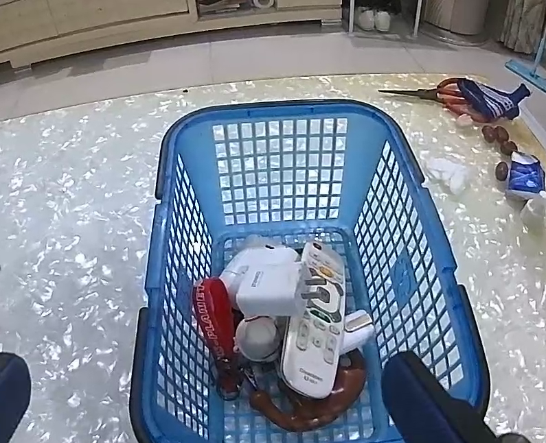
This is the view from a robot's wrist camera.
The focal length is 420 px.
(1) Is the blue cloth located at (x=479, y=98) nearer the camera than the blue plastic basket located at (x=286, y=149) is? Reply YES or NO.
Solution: NO.
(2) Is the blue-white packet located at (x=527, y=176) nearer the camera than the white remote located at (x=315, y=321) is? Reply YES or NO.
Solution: NO.
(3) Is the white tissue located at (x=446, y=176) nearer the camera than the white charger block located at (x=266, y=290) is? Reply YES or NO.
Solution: NO.
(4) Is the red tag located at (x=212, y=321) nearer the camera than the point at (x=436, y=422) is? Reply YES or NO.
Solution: NO.
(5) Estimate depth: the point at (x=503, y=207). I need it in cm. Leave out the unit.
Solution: 45.3
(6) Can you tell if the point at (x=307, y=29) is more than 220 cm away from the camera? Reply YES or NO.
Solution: NO.
